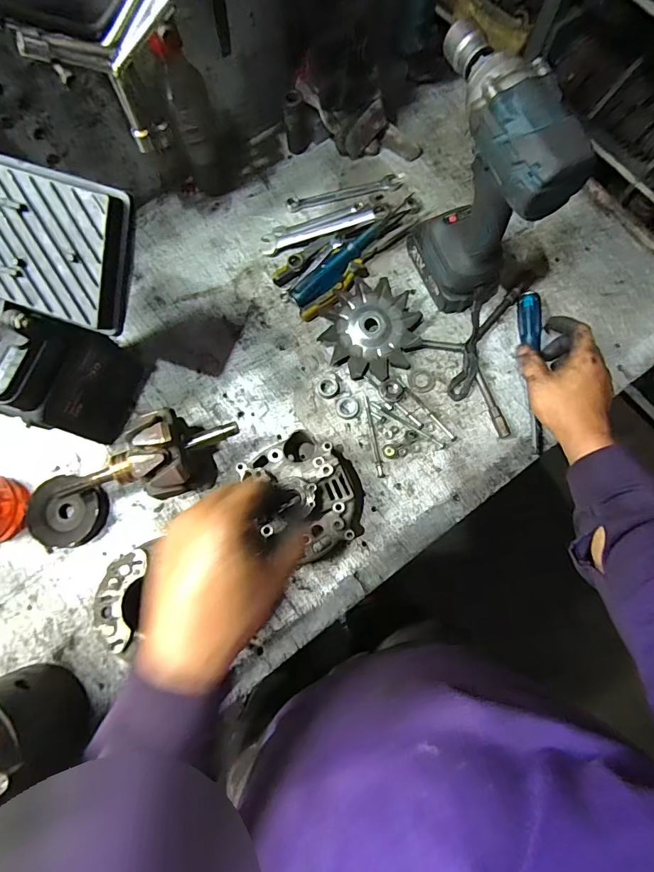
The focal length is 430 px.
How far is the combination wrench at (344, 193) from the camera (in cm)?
57.8
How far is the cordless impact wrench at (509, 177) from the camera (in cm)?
43.9
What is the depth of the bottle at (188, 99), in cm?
50.2
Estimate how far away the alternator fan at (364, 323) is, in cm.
51.7
